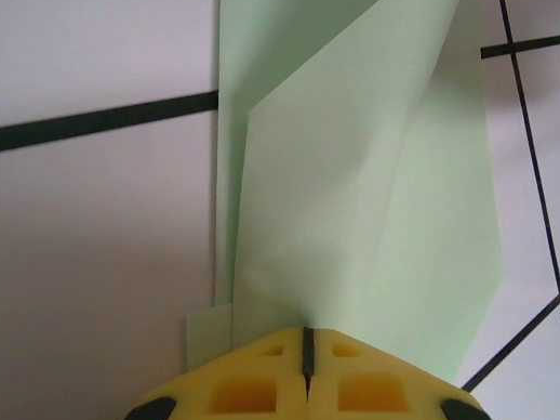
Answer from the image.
Depth of the spot at pixel (x=399, y=186) minus depth of the spot at pixel (x=22, y=205) in inches?
1.8 in

Check: the spot at pixel (x=417, y=335) nearer than 2.3 in to camera? Answer yes or no.
No

What's the depth to the spot at pixel (x=397, y=234) in inches?
4.6 in

Let me know the depth of the spot at pixel (x=512, y=301). Give it in inches.
5.8 in

